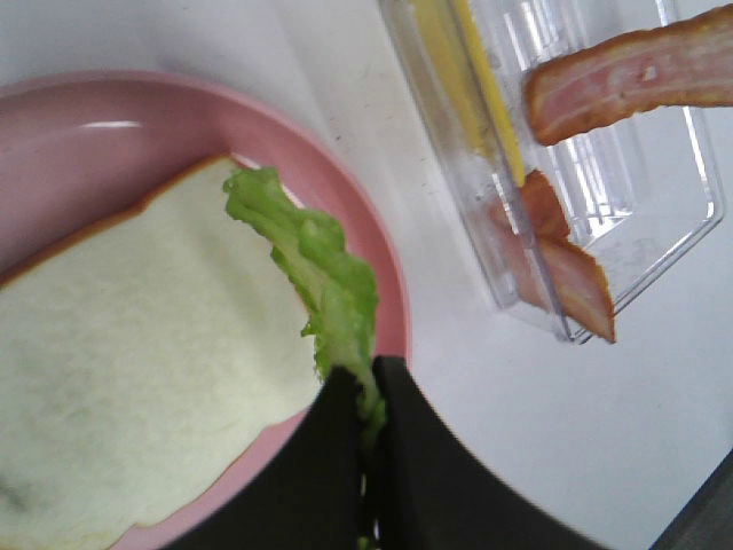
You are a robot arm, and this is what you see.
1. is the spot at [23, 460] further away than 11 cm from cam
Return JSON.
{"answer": true}
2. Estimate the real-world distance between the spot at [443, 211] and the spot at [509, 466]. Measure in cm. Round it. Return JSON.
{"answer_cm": 15}
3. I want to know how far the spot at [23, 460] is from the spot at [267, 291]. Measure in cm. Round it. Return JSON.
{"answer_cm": 9}
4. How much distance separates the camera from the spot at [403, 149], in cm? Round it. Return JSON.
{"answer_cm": 28}
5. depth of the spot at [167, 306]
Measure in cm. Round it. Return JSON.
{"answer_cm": 20}
